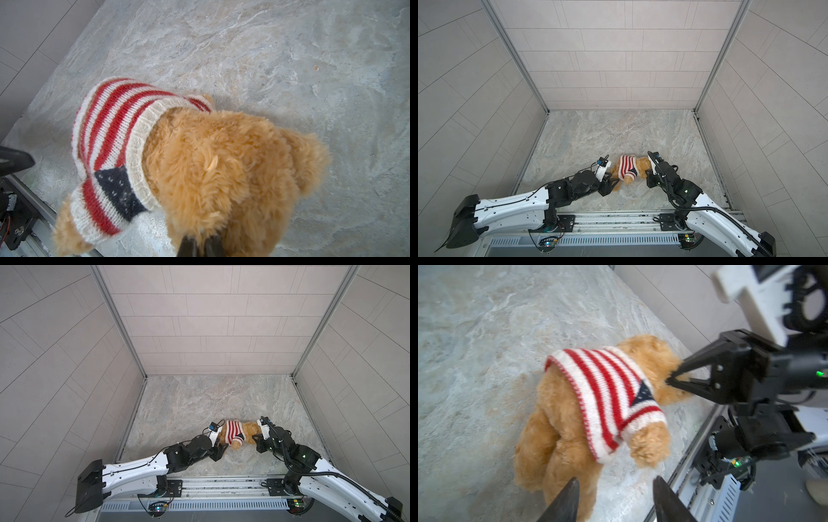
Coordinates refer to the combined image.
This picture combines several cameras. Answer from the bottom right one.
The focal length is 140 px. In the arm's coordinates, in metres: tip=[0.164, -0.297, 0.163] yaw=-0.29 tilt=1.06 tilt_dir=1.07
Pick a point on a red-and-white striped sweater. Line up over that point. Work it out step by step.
Red-and-white striped sweater: pixel (606, 389)
Where the gripper would land: (592, 490)
Gap right in the image ≈ -0.008 m, ignoring height (the point only appears right of the landing spot because of the viewpoint)
Gap up in the image ≈ 0.071 m
Image right, in the arm's axes = (cos(yaw), sin(yaw)) = (cos(-0.29), sin(-0.29)) = (0.958, -0.286)
Image up, in the arm's axes = (-sin(yaw), cos(yaw)) = (0.286, 0.958)
Move = gap right × image right + gap up × image up = -0.008 × (0.958, -0.286) + 0.071 × (0.286, 0.958) = (0.013, 0.070) m
Target = tip + move = (0.164, -0.297) + (0.013, 0.070) = (0.177, -0.227) m
Distance to move = √(0.013² + 0.070²) = 0.071 m
Lined up already (within 0.02 m)? 0.071 ≥ 0.02, so no
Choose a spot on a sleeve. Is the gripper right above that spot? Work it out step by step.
Sleeve: pixel (641, 420)
Where the gripper would land: (592, 490)
Gap right in the image ≈ 0.030 m
Gap up in the image ≈ 0.050 m
Image right, in the arm's axes = (cos(yaw), sin(yaw)) = (cos(-0.29), sin(-0.29)) = (0.958, -0.286)
Image up, in the arm's axes = (-sin(yaw), cos(yaw)) = (0.286, 0.958)
Move = gap right × image right + gap up × image up = 0.030 × (0.958, -0.286) + 0.050 × (0.286, 0.958) = (0.043, 0.039) m
Target = tip + move = (0.164, -0.297) + (0.043, 0.039) = (0.207, -0.258) m
Distance to move = √(0.043² + 0.039²) = 0.058 m
Lined up (within 0.02 m)? 0.058 ≥ 0.02, so no
